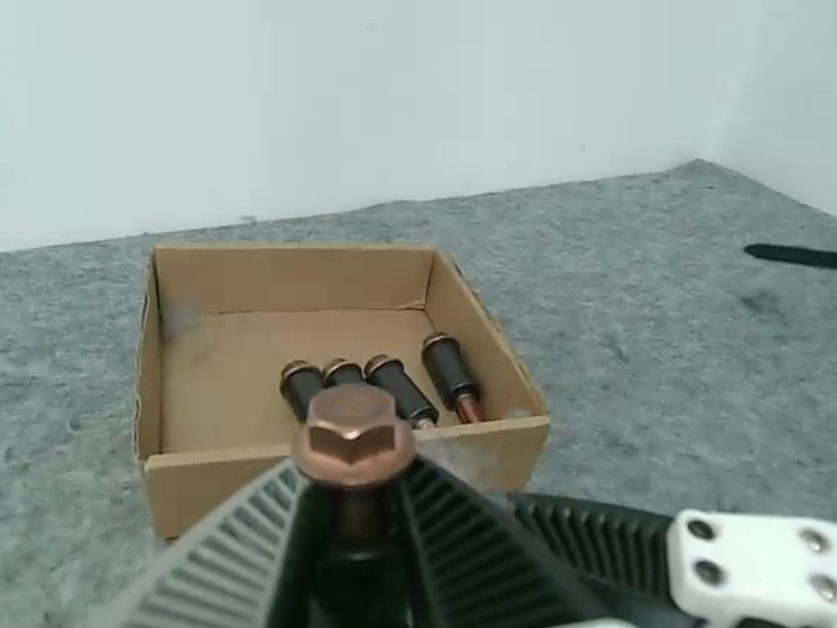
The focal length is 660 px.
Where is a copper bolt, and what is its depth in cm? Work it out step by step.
Location: (355, 444)
Edges: (307, 417), (411, 461)
Apparent span = √((411 - 307)² + (461 - 417)²) = 113 px
Real span ≈ 1.9 cm
Depth = focal length · real span / apparent span = 660 · 1.9 / 113 = 11.1 cm
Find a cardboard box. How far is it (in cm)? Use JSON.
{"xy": [231, 313], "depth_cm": 35.0}
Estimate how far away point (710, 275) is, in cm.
48.1
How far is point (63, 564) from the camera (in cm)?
22.7
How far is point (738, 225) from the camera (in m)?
0.570
